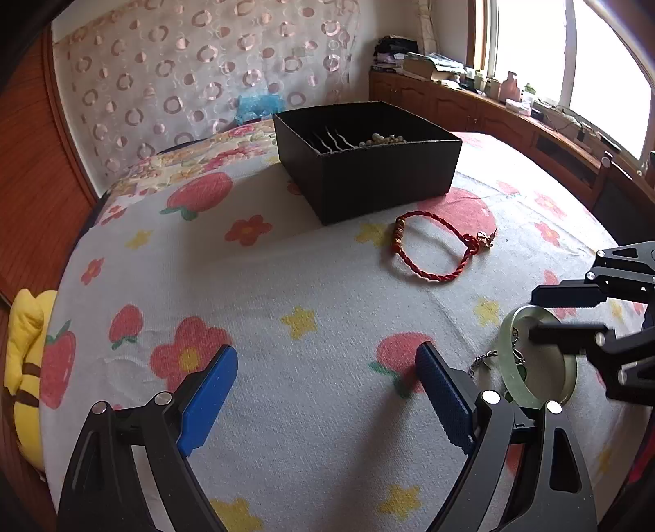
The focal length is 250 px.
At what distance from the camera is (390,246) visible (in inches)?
6.54

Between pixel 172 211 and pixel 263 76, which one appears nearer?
pixel 172 211

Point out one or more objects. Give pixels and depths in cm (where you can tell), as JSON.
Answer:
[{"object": "black box", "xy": [368, 163], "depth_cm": 15.1}, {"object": "red bracelet", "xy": [434, 249]}]

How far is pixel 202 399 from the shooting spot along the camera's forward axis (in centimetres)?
7.5

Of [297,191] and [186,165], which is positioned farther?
[186,165]

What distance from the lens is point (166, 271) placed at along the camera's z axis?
161 millimetres

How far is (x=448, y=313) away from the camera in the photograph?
133 mm

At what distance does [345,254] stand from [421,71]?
6.051 feet

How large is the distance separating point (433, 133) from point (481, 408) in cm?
21.9

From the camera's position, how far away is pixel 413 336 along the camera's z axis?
126mm

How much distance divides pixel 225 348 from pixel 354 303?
0.073 metres

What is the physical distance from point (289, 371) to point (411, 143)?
162mm

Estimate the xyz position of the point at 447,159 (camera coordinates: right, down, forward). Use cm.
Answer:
(9.8, -9.6, 17.2)

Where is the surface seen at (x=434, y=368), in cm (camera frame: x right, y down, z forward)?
(4.4, 3.7, 9.1)

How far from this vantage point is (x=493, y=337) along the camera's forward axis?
0.121 meters

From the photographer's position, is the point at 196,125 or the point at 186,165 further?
the point at 196,125

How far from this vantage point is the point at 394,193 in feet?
0.592

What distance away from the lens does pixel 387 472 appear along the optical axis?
0.277ft
